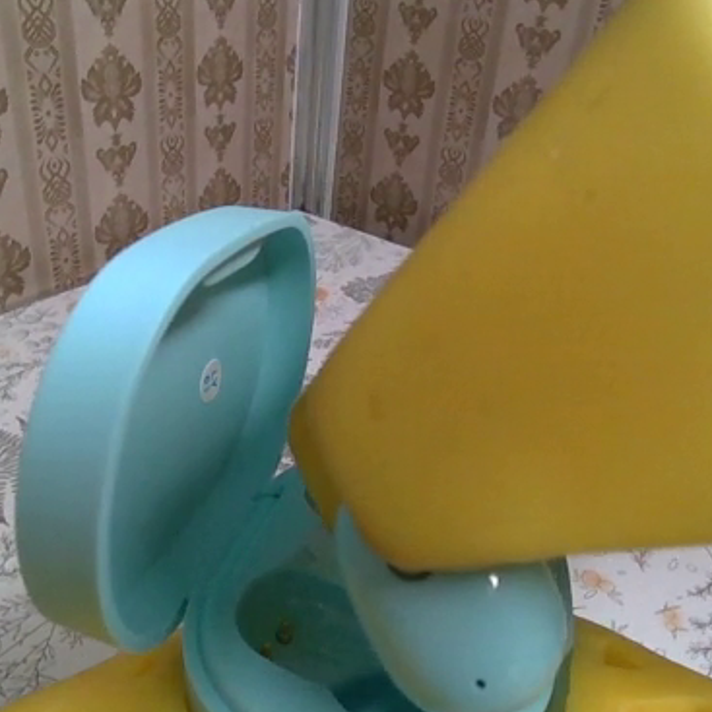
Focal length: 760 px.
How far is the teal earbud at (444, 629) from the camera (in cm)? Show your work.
Physical size: about 1.6 cm
Endpoints: (354, 607), (548, 655)
Apparent size = sqrt((548 - 354)^2 + (655 - 607)^2) = 200 px
Depth = focal length * physical size / apparent size = 760 * 1.6 / 200 = 6.1 cm
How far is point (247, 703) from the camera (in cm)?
6.5
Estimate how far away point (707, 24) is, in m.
0.035
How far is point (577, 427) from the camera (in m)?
0.043
